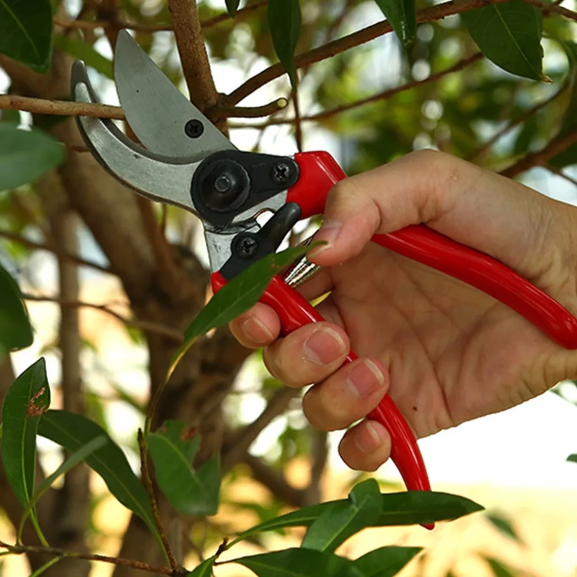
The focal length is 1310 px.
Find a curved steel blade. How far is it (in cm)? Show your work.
Position in the image: (131, 154)
Opposite edges: (71, 90), (194, 212)
Apparent size = √((194 - 71)² + (212 - 90)²) = 173 px
Actual size ≈ 6.0 cm
Depth = focal length · actual size / apparent size = 1310 · 6.0 / 173 = 45.4 cm
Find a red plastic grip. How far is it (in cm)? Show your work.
Position in the image: (385, 408)
Opposite edges: (217, 272), (432, 528)
Apparent size = √((432 - 217)² + (528 - 272)²) = 334 px
Actual size ≈ 12.1 cm
Depth = focal length · actual size / apparent size = 1310 · 12.1 / 334 = 47.5 cm
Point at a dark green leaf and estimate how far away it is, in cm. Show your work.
Position in the image: (389, 513)
Opposite edges: (233, 541), (479, 505)
Apparent size = √((479 - 233)² + (541 - 505)²) = 249 px
Actual size ≈ 7.4 cm
Depth = focal length · actual size / apparent size = 1310 · 7.4 / 249 = 38.9 cm
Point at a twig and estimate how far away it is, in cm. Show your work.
Position in the image: (371, 98)
Opposite edges: (231, 126), (482, 57)
Apparent size = √((482 - 231)² + (126 - 57)²) = 260 px
Actual size ≈ 10.2 cm
Depth = focal length · actual size / apparent size = 1310 · 10.2 / 260 = 51.4 cm
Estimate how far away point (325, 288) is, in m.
0.573
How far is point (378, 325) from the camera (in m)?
0.576
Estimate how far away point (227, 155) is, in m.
0.465
